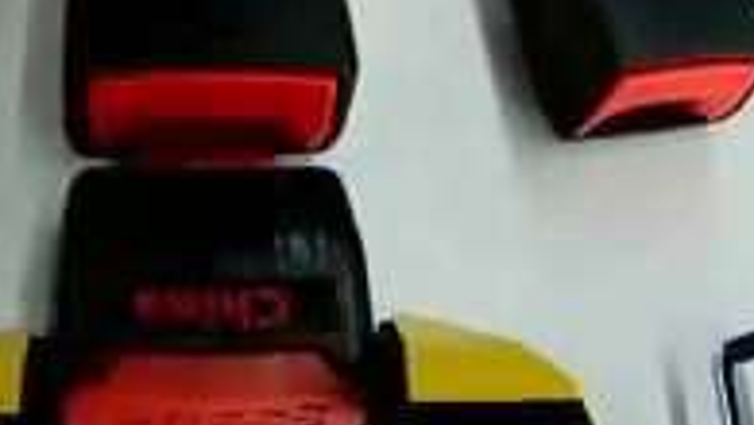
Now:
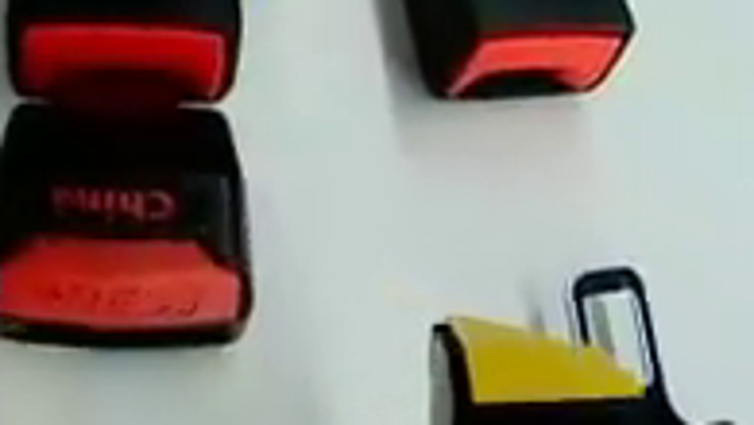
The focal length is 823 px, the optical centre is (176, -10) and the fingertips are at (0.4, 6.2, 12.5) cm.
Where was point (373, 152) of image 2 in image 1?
[489, 198]
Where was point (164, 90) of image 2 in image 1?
[259, 143]
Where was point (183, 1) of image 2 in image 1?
[278, 40]
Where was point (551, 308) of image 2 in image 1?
[694, 378]
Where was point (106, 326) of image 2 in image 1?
out of view
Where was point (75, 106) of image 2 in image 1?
[151, 166]
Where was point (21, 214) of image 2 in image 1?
[97, 311]
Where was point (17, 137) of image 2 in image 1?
[82, 204]
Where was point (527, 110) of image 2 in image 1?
[656, 146]
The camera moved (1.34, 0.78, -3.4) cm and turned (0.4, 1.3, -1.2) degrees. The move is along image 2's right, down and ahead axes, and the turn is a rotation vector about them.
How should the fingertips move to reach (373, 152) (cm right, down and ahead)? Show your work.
Same point in image 1: (489, 198)
Lens distortion: too large to triangulate
Estimated depth: about 19.0 cm
Right of the camera: about 4.7 cm
Down from the camera: about 3.9 cm
Offset = (right, down, depth) - fingertips = (4.7, 3.9, 19.0) - (0.4, 6.2, 12.5) = (4.3, -2.3, 6.5) cm
Between the fingers? no
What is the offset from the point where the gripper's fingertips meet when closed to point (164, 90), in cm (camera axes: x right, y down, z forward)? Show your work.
Same point in image 1: (259, 143)
Lens distortion: small
With the camera's turn undone = (259, 143) rotated by (-0.4, -1.3, 1.2) degrees = (237, 150)
Parallax in x = 237 - 164 = 73 px
Pixels from centre = 237 - 176 = 61 px
Depth = (focal length * move right - pixels from centre * move ahead) / parallax = (823 * 1.34 - 61 * (-3.4)) / 73 = (1102.82 - (-207.4)) / 73 = 1310.22 / 73 = 17.9 cm
Right of the camera = (x - centre x) * depth / focal length = (164 - 176) * 17.9 / 823 = -0.3 cm
Down from the camera = (y - centre y) * depth / focal length = (90 - (-10)) * 17.9 / 823 = 2.2 cm
Offset = (right, down, depth) - fingertips = (-0.3, 2.2, 17.9) - (0.4, 6.2, 12.5) = (-0.7, -4.0, 5.4) cm
Between the fingers? no
